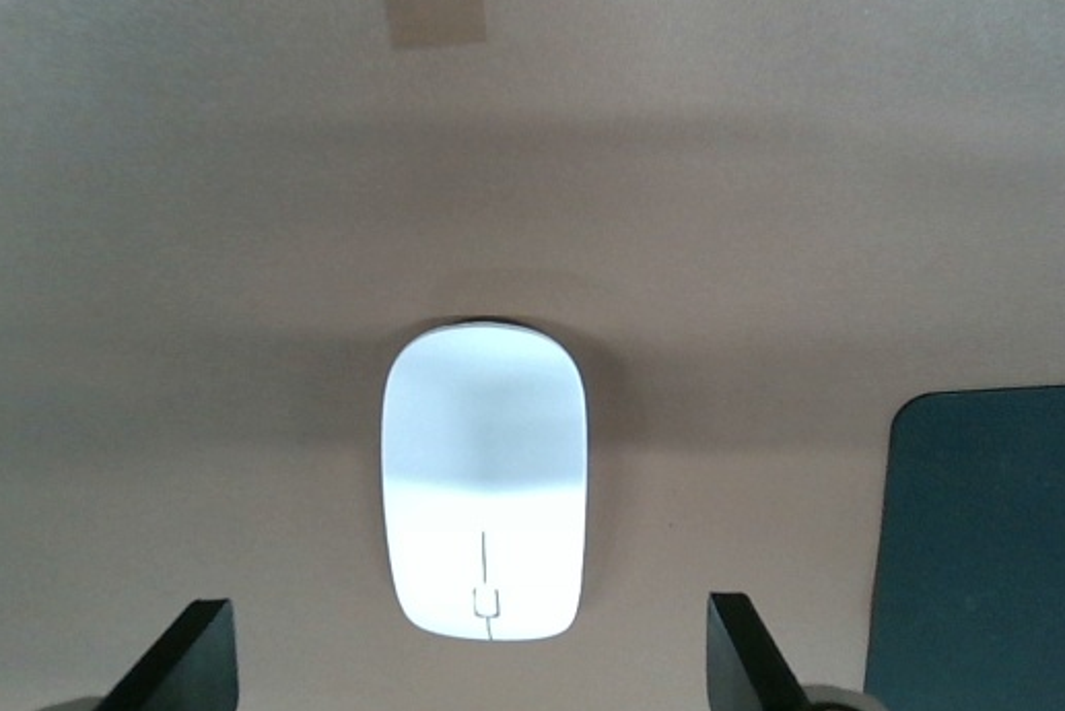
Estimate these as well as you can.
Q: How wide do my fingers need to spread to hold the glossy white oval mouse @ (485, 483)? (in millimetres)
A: about 61 millimetres
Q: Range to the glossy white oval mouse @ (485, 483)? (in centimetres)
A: about 23.3 centimetres
